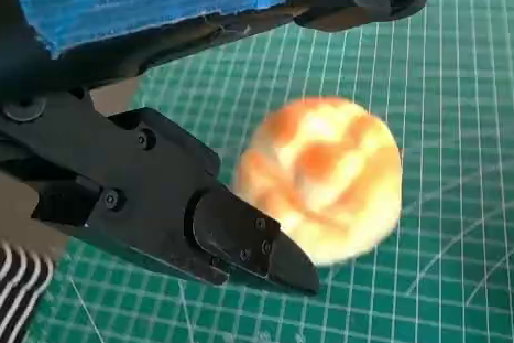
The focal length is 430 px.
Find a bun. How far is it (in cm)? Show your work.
Position in the image: (319, 174)
Endpoints: (265, 119), (392, 230)
Size in pixels = √((392 - 265)² + (230 - 119)²) = 169 px
Physical size ≈ 7.5 cm
Depth = focal length × physical size / size in pixels = 430 × 7.5 / 169 = 19.1 cm
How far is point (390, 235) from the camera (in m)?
0.206
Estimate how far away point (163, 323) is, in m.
0.197
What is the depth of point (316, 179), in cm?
17.7
